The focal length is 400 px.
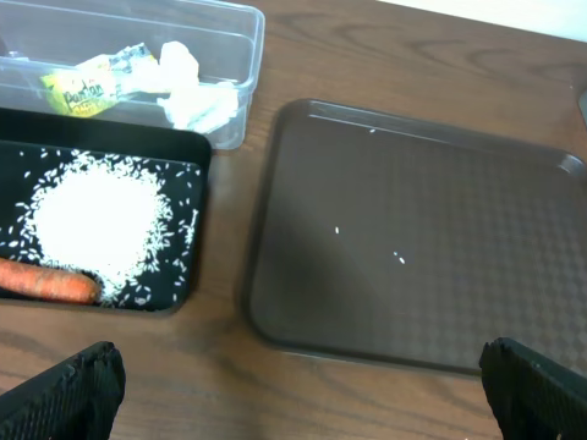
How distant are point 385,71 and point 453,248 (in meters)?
0.28

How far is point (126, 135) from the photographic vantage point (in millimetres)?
412

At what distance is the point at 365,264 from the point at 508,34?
0.50 m

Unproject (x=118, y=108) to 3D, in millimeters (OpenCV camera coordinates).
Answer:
(-176, -113, 402)

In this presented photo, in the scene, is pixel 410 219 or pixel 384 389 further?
pixel 410 219

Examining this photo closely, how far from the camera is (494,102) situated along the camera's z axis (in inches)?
21.48

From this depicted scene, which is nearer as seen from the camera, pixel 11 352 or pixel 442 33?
pixel 11 352

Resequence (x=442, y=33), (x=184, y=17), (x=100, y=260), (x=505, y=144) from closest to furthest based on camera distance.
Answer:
(x=100, y=260) → (x=184, y=17) → (x=505, y=144) → (x=442, y=33)

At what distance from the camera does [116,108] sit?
0.40 m

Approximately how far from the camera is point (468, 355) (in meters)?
0.36

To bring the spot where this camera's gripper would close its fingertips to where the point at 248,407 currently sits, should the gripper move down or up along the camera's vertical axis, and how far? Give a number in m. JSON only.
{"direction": "down", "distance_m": 0.119}

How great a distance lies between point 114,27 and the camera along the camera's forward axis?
0.45 metres

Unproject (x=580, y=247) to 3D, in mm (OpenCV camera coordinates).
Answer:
(324, 31, 438)

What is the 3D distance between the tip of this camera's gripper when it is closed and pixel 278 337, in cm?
26.6

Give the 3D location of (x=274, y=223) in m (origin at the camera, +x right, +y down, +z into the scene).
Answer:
(-0.019, 0.003, 0.408)

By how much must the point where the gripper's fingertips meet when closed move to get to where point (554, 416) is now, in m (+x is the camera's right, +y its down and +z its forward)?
(0.047, 0.002, -0.025)

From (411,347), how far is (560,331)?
15.8cm

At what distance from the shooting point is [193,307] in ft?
1.18

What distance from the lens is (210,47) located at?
46.4 centimetres

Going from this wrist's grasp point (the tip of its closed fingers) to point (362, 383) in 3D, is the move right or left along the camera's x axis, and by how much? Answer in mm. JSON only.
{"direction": "right", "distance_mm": 59}

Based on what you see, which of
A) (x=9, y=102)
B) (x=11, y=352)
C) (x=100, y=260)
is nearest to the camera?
(x=11, y=352)

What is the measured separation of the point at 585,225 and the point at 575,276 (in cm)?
7.6

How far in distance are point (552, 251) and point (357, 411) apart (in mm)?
283

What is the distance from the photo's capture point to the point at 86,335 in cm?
33.6

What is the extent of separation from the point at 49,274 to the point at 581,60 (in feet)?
2.57

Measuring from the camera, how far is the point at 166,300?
36.0 cm

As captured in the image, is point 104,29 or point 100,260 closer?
point 100,260
